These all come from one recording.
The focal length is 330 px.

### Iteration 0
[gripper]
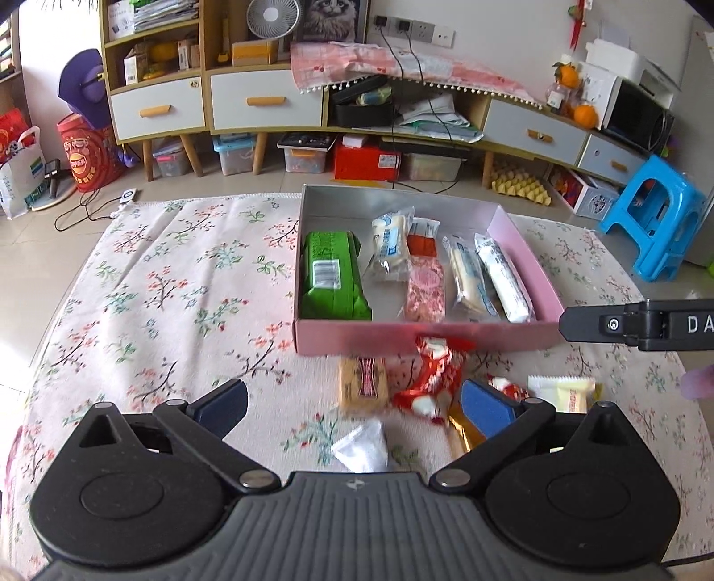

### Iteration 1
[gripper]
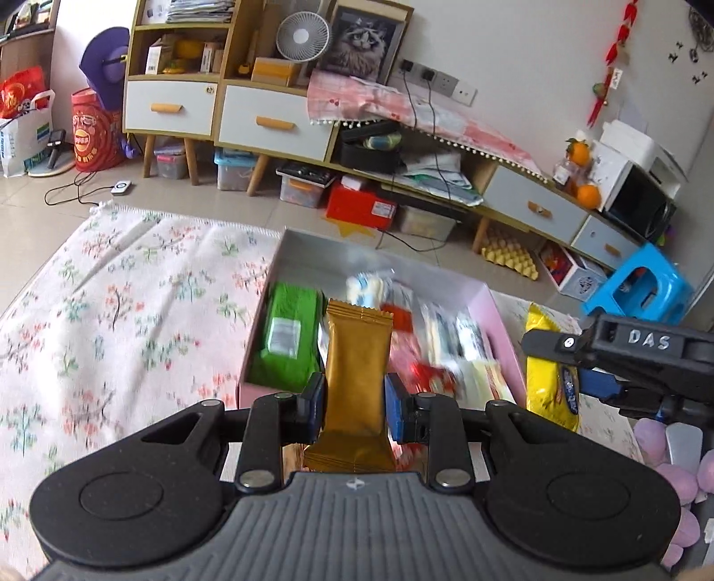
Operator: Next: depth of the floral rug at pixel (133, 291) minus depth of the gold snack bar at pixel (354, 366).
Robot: The floral rug at pixel (133, 291) is 11.8 cm farther back.
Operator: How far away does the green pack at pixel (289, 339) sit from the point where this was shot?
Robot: Roughly 22.8 cm.
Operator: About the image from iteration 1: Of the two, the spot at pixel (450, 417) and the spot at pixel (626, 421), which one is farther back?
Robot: I'd go with the spot at pixel (626, 421).
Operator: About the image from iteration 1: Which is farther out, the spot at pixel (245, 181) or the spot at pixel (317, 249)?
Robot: The spot at pixel (245, 181) is the more distant one.
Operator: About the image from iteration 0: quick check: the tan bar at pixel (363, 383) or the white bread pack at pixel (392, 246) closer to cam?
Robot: The tan bar is closer to the camera.
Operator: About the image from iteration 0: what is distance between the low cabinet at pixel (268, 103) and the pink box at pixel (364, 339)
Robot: 92.7 cm
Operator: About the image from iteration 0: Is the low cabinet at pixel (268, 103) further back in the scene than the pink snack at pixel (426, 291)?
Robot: Yes
